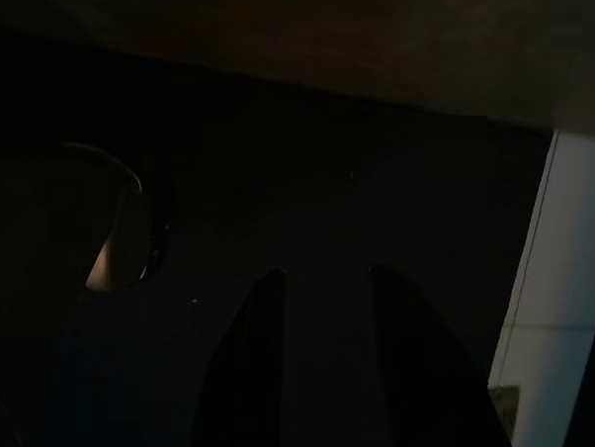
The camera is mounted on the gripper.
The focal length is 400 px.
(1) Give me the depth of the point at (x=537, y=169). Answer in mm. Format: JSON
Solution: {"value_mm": 716}
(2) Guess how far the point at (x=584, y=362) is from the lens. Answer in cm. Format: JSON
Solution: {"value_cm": 83.1}
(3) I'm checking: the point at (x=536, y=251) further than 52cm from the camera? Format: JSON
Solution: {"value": true}
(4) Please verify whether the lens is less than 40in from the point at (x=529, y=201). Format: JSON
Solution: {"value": true}
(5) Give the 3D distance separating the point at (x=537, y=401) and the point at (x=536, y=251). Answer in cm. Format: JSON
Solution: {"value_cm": 32.2}
